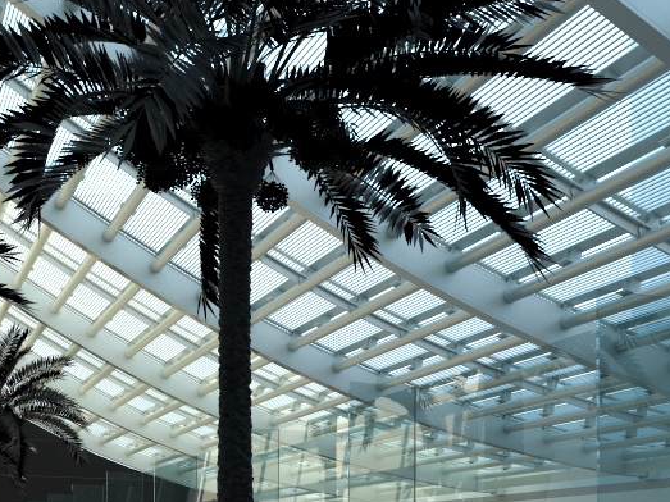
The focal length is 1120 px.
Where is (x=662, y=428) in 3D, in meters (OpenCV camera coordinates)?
(1.53, 0.81, 5.19)

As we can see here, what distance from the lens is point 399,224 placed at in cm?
1043

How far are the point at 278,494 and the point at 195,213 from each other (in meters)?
7.95

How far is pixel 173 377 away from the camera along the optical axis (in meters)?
26.0

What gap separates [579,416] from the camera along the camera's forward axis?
6.06m

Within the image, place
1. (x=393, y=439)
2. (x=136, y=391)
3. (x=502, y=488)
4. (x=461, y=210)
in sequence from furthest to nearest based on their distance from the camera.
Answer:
(x=136, y=391) > (x=393, y=439) > (x=461, y=210) > (x=502, y=488)

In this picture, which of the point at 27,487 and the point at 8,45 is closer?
the point at 8,45

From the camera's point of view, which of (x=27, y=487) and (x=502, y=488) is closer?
(x=502, y=488)

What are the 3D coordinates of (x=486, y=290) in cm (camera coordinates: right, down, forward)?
(206, 54, 1554)

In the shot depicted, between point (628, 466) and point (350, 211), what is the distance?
5526mm

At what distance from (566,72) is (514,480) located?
271 centimetres

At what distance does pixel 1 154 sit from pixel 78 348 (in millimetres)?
8346

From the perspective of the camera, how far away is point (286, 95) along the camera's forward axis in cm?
849

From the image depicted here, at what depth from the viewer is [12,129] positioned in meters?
8.42

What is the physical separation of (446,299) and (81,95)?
857cm

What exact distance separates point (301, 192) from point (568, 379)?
350 inches

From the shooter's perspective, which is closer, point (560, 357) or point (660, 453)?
point (660, 453)

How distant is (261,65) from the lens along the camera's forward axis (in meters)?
8.15

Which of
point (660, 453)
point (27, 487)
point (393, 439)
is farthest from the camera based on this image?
point (27, 487)

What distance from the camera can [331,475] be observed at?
361 inches

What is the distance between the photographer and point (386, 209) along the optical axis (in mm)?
10273

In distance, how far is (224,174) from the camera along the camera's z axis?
8321mm

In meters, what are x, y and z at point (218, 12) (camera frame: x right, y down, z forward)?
(-0.78, -1.54, 7.95)
